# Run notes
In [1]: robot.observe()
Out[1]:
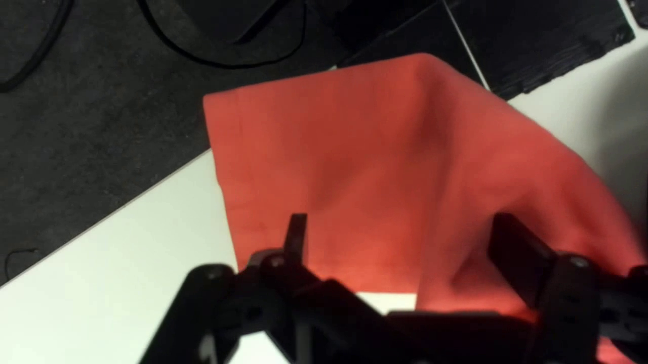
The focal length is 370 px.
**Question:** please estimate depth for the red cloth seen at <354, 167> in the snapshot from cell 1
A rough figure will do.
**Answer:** 17 cm

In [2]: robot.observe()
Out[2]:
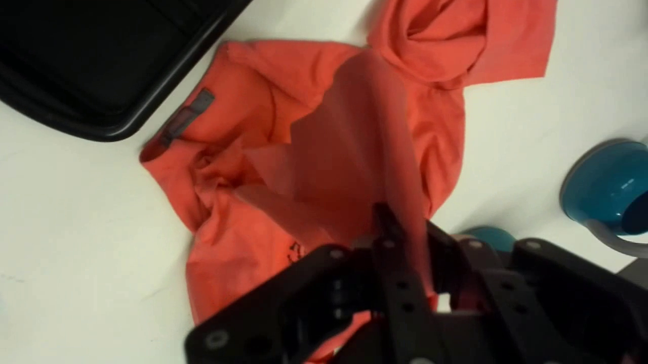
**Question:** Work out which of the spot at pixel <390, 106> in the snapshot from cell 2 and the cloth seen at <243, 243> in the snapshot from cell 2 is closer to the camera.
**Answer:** The spot at pixel <390, 106> in the snapshot from cell 2

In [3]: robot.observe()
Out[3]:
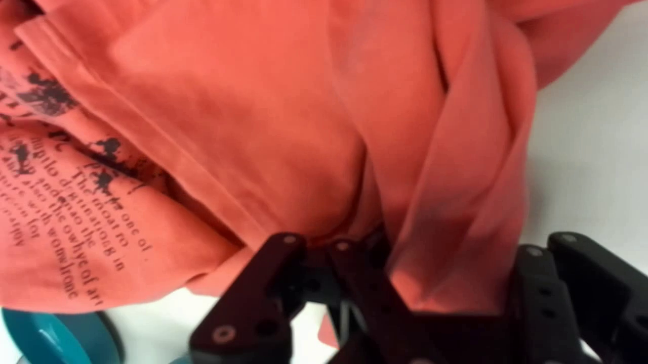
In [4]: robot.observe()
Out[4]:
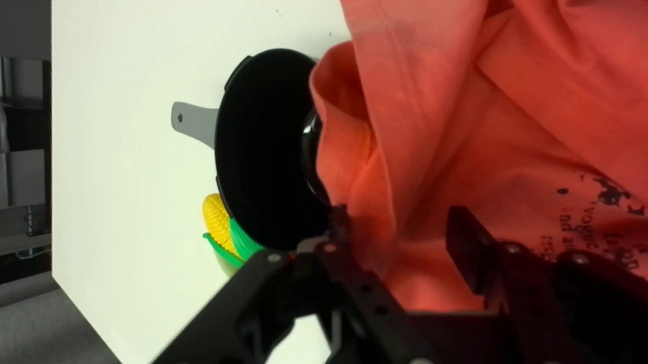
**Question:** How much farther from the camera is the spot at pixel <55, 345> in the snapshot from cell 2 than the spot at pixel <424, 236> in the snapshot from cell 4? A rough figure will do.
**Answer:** 25 cm

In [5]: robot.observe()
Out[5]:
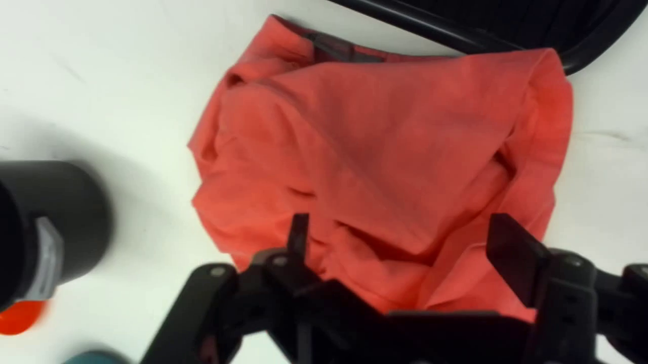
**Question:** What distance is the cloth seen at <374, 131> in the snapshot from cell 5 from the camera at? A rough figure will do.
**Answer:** 22 cm

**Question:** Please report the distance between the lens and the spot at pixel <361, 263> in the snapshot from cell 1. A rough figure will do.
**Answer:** 18 cm

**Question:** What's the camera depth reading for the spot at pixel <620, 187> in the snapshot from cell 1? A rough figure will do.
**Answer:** 15 cm

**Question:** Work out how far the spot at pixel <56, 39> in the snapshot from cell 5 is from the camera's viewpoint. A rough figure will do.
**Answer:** 33 cm

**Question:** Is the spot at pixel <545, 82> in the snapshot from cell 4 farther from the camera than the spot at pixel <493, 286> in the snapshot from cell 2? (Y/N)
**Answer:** Y

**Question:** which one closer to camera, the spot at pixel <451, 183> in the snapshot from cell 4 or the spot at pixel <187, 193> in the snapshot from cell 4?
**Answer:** The spot at pixel <451, 183> in the snapshot from cell 4

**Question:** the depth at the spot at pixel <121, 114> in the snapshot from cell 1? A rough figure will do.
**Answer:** 116 cm

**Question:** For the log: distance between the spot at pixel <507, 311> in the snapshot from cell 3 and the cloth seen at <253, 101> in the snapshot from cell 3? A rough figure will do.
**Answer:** 12 cm

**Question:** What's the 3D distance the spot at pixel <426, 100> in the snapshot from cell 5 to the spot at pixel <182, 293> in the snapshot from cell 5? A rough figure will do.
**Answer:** 17 cm

